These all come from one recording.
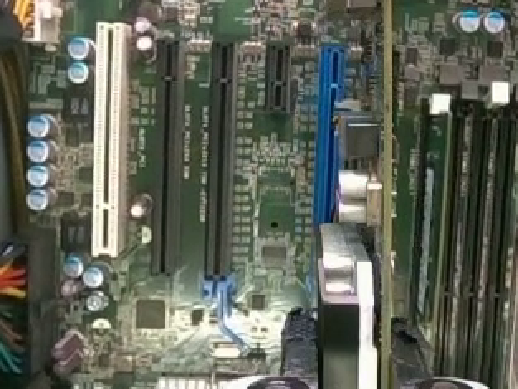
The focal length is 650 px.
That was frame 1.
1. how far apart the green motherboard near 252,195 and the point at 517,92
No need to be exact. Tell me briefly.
approx 11 centimeters
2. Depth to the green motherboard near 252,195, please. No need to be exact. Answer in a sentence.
It's roughly 26 centimeters from the lens.
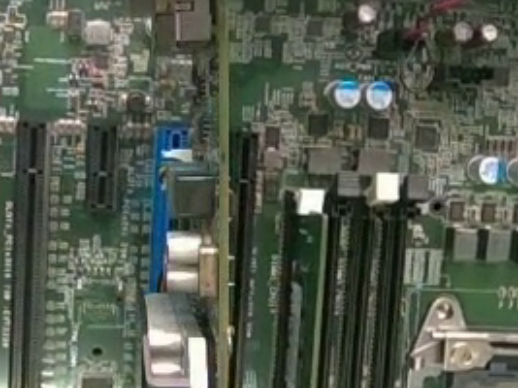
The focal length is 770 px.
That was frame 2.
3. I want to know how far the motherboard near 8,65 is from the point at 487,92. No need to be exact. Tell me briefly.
Somewhere around 15 centimeters.
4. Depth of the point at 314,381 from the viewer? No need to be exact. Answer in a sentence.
The camera is 24 centimeters from the point at 314,381.
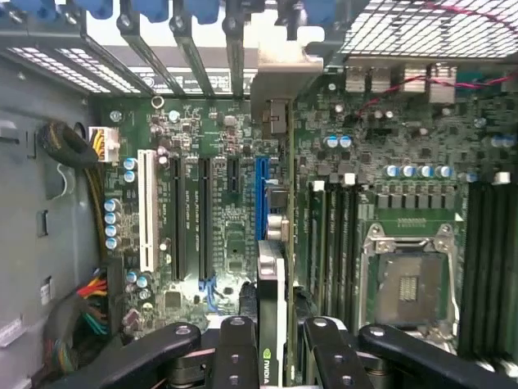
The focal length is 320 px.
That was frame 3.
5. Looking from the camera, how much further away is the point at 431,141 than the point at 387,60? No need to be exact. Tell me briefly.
Approximately 4 centimeters.
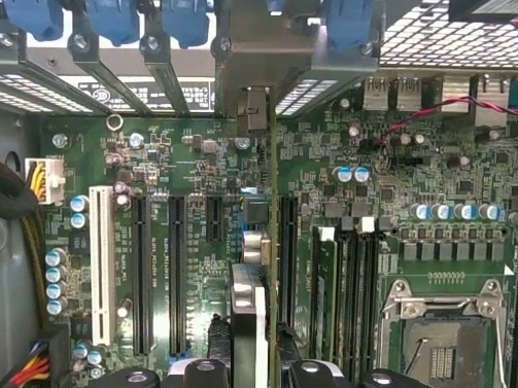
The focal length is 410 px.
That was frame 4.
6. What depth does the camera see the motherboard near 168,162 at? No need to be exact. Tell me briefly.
Roughly 22 centimeters.
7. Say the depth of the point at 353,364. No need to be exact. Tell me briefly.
24 centimeters, roughly.
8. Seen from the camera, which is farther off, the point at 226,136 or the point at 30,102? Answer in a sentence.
The point at 226,136 is deeper.
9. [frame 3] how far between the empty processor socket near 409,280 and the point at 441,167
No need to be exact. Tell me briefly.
About 9 centimeters.
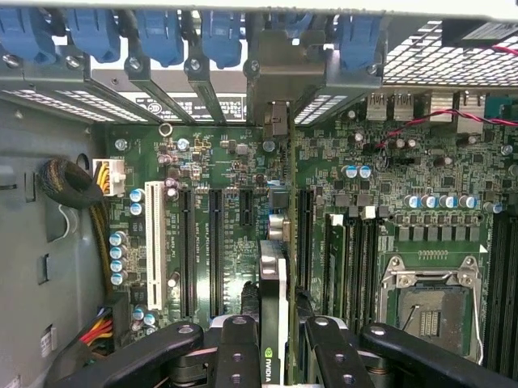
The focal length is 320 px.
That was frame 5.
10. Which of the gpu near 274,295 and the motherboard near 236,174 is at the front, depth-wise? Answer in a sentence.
Pretty sure it's the gpu.
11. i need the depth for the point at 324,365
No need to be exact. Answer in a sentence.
It's 8 centimeters away.
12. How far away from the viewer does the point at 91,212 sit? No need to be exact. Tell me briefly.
Around 21 centimeters.
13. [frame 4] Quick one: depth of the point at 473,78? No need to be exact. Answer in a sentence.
It's roughly 21 centimeters from the lens.
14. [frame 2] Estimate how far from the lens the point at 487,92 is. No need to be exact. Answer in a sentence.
I'd estimate 25 centimeters.
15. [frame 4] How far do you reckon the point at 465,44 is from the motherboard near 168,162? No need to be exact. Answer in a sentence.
I get 15 centimeters.
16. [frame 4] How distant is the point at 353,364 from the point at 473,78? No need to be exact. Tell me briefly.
Straight line: 17 centimeters.
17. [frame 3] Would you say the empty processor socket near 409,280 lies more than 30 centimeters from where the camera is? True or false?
false
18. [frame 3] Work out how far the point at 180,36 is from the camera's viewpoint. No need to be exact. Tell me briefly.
Close to 13 centimeters.
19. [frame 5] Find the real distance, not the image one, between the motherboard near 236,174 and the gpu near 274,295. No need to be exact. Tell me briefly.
Approximately 11 centimeters.
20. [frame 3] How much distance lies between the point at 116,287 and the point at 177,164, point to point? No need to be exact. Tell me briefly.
About 10 centimeters, straight-line.
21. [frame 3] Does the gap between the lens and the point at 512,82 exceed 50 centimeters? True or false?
false
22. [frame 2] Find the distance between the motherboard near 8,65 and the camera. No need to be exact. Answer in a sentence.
The depth is 22 centimeters.
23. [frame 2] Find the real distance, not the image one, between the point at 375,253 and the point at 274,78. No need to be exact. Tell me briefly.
roughly 6 centimeters
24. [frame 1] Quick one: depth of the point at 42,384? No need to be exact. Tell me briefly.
Around 24 centimeters.
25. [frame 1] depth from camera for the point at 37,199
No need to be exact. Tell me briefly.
About 25 centimeters from the camera.
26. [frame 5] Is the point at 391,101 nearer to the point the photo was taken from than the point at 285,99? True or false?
false
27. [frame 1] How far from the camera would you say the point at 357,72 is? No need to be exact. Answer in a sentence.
The camera is 25 centimeters from the point at 357,72.
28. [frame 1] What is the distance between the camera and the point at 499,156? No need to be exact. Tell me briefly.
Maybe 25 centimeters.
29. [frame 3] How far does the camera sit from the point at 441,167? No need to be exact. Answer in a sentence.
That's 24 centimeters.
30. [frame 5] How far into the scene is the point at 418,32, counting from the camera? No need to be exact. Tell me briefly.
About 11 centimeters from the camera.
